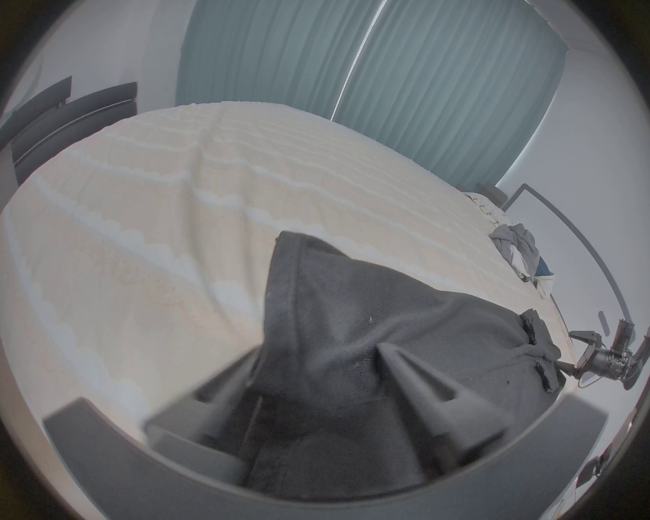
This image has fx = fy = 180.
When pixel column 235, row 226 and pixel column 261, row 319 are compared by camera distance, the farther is pixel column 235, row 226.
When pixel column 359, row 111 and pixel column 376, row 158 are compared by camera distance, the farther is pixel column 359, row 111.
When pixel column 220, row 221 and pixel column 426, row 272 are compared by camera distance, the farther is pixel column 426, row 272.
